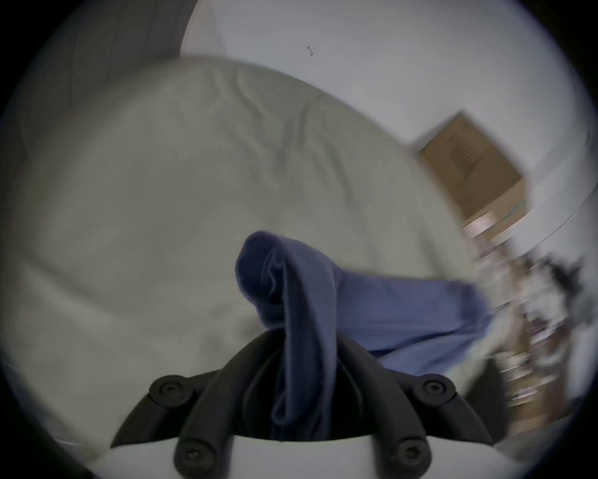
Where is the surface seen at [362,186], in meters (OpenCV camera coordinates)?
(0.131, -0.109, 0.348)

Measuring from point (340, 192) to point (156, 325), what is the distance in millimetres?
313

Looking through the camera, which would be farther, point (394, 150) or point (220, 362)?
point (394, 150)

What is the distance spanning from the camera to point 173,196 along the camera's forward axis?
0.584ft

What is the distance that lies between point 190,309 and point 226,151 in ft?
0.732

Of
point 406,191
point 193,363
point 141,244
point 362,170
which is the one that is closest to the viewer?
point 193,363

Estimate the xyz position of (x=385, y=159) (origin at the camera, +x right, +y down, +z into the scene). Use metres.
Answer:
(0.289, -0.267, 0.525)

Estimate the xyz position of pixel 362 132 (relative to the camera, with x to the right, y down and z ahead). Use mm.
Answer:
(243, -412, 592)

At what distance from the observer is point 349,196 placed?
1.002 feet

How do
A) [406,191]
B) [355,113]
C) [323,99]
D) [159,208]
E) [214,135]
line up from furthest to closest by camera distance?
[355,113] → [323,99] → [406,191] → [214,135] → [159,208]

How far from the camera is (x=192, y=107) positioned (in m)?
0.267

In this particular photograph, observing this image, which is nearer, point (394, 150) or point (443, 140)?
point (394, 150)

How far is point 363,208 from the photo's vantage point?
12.02 inches

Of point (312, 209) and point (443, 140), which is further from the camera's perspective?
point (443, 140)

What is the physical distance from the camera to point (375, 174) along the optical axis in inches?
16.10

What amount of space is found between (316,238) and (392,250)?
145 mm

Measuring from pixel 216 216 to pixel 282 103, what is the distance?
0.439 metres

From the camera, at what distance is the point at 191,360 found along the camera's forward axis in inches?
4.63

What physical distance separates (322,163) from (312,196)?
10.6 cm

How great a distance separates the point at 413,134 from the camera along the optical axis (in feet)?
2.843

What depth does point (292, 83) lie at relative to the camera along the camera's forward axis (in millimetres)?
642

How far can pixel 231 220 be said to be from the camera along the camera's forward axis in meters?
0.195

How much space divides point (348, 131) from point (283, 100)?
230 millimetres
